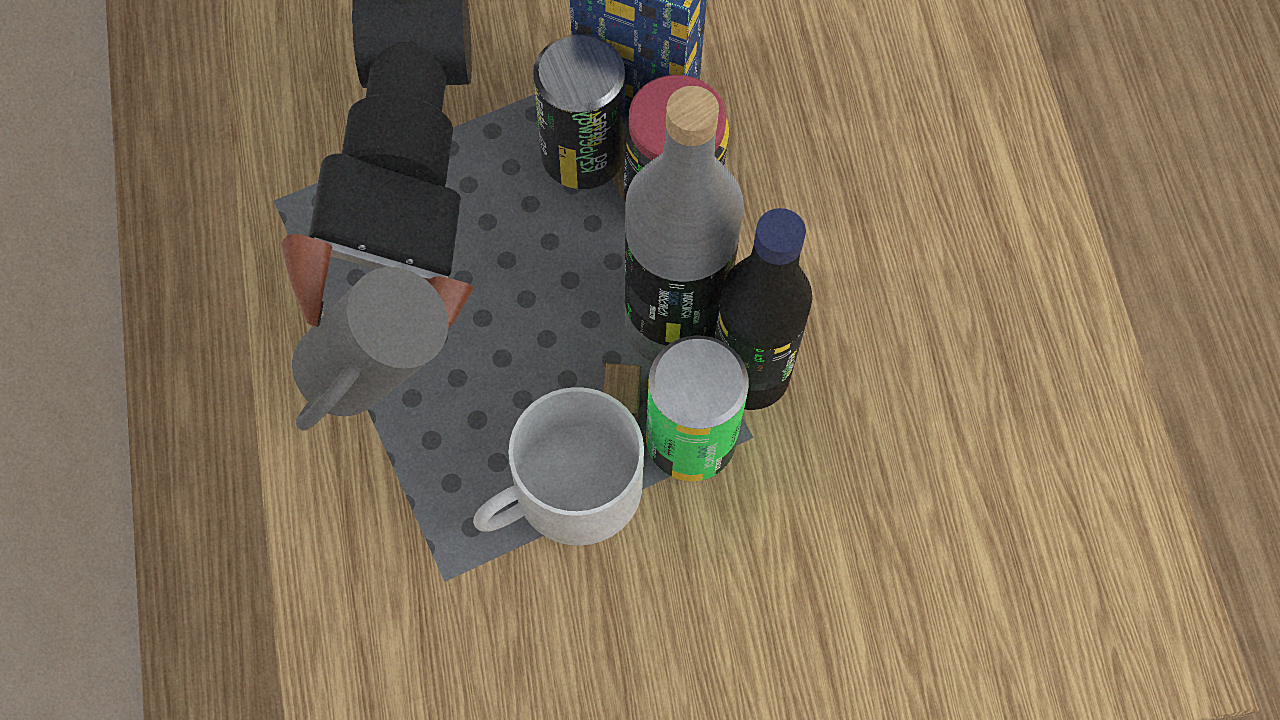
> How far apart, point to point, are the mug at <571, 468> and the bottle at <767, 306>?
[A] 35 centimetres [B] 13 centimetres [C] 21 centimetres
C
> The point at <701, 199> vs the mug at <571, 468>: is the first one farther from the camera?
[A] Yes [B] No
B
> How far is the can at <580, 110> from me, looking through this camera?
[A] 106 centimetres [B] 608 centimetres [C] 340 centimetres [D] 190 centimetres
A
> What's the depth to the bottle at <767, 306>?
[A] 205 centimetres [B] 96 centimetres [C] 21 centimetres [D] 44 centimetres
B
